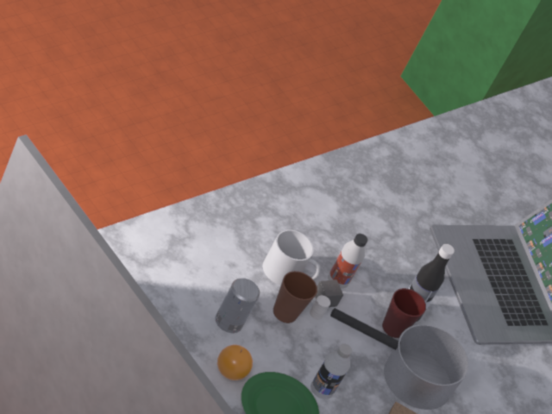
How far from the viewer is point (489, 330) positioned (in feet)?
17.564

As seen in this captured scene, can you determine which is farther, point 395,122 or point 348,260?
point 395,122

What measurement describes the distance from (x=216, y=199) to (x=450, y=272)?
1.916 ft

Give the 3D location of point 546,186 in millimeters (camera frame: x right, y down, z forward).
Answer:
(680, -51, 5775)

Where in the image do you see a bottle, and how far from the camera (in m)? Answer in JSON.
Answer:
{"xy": [331, 373], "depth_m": 4.993}

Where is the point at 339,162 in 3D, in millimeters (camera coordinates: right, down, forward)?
(154, -108, 5574)

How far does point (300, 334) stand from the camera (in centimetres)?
515.9

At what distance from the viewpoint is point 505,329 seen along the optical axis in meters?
5.376

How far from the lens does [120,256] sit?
512.8 cm

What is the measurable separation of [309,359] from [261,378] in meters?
0.152

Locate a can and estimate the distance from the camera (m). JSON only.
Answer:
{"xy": [237, 305], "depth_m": 5.018}

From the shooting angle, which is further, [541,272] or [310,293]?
[541,272]

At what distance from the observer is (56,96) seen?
6447 mm

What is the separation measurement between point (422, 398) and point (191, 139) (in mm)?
1642

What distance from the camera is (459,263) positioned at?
5.467 meters

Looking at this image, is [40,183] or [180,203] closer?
[40,183]

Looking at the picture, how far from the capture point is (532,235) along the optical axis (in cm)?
557.7

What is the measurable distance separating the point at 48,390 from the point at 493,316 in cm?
114.4

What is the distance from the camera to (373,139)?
5.672m
